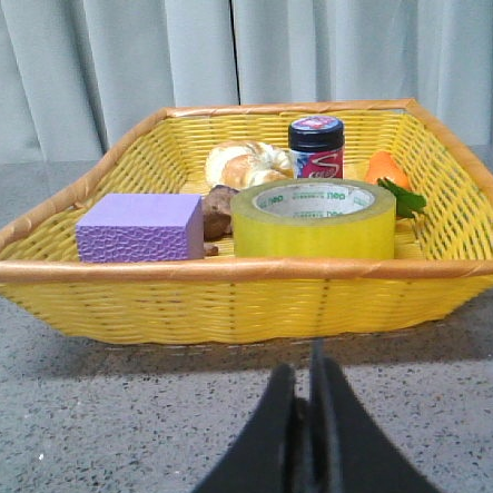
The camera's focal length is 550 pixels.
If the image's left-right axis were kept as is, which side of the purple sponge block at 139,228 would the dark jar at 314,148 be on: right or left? Right.
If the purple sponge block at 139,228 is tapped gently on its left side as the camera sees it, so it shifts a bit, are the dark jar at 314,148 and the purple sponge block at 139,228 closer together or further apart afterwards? Closer together.
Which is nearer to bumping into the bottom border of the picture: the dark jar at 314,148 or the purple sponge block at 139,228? The purple sponge block.
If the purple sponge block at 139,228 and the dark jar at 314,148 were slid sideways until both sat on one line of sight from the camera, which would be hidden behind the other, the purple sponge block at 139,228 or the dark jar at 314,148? The dark jar.
